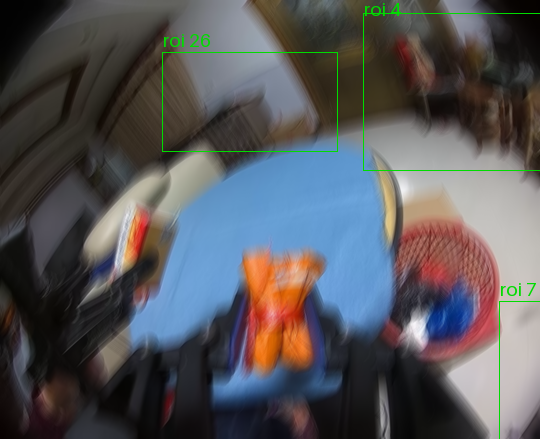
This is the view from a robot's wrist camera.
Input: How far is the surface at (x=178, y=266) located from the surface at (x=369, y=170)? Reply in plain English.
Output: Estimated: 0.57m.
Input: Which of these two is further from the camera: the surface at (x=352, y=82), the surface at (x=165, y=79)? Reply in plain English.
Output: It would be the surface at (x=165, y=79).
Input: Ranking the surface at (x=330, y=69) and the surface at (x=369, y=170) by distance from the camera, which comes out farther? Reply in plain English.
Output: That would be the surface at (x=330, y=69).
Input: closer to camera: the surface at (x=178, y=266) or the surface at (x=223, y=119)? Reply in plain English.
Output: I'd say the surface at (x=178, y=266).
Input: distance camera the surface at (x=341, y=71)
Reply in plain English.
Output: The camera is 1.79m from the surface at (x=341, y=71).
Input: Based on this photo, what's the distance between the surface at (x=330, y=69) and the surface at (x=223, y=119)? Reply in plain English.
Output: That's roughly 1.43m.
